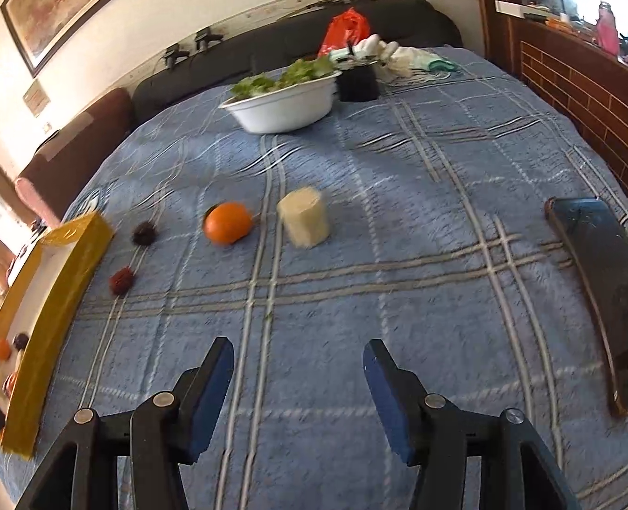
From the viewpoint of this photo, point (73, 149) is 1045 millimetres away.
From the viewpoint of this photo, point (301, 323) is 168 millimetres away.
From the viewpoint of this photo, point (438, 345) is 135 millimetres away.
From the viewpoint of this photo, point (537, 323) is 117 millimetres away.
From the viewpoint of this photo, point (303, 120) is 295 millimetres away.
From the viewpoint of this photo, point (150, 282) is 228 millimetres away.
